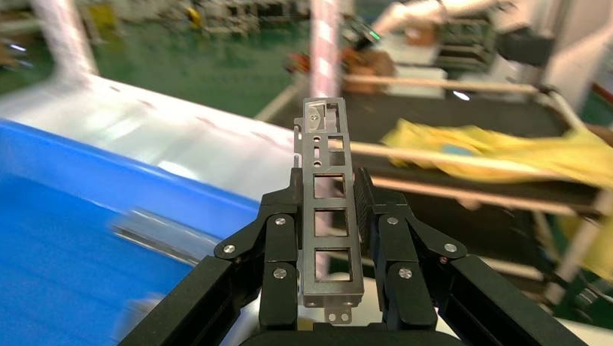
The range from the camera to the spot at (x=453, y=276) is 10.0 cm.
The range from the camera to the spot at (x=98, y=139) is 47.1 cm.
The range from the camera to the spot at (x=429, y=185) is 97.8 cm.
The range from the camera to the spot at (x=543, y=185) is 93.4 cm.
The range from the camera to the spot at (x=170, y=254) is 32.3 cm.
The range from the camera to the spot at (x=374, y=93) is 150.2 cm.
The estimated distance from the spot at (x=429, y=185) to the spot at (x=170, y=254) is 82.7 cm.
